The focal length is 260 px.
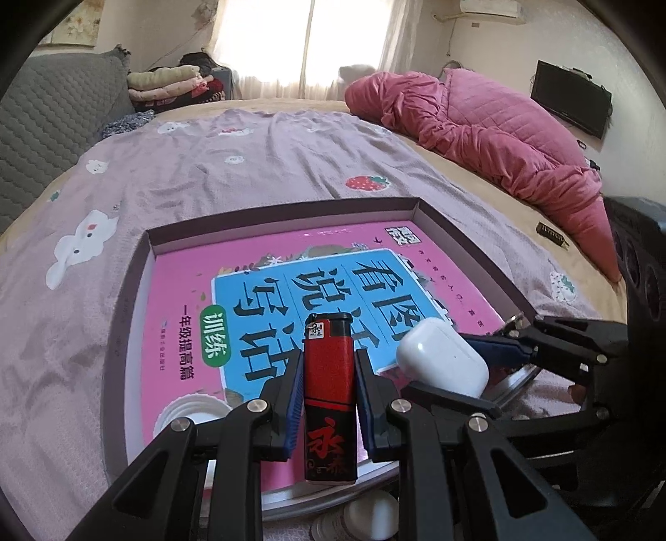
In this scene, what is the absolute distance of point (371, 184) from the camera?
36.9cm

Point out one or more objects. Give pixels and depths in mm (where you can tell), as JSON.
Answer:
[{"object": "white cap", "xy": [189, 414]}, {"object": "lighter", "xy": [329, 399], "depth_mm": 101}, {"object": "pink book", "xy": [257, 275], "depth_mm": 201}, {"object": "white earbud case", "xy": [443, 359], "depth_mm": 125}, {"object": "shallow box", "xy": [137, 299], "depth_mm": 154}]

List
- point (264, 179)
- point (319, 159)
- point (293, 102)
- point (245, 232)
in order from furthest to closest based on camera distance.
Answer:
point (293, 102), point (319, 159), point (264, 179), point (245, 232)

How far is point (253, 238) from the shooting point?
233 millimetres

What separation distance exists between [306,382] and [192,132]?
2.263 ft

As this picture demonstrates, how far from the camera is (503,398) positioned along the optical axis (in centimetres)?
12.1

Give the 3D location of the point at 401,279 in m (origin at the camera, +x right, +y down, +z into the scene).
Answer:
(0.062, -0.010, 0.216)

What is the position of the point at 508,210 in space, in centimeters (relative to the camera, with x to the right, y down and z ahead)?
(39.3, -17.9, 44.3)

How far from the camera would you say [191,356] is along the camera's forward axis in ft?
0.47

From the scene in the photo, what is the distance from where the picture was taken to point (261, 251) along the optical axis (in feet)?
0.73

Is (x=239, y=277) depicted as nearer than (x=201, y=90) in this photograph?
Yes

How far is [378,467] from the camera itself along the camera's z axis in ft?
0.36

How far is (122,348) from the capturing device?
11.9 cm

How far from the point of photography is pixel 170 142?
43.8 cm

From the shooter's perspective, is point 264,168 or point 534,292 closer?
point 534,292

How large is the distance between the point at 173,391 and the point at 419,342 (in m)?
0.15

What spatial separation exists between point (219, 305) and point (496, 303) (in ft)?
0.77

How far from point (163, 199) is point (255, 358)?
0.29 metres
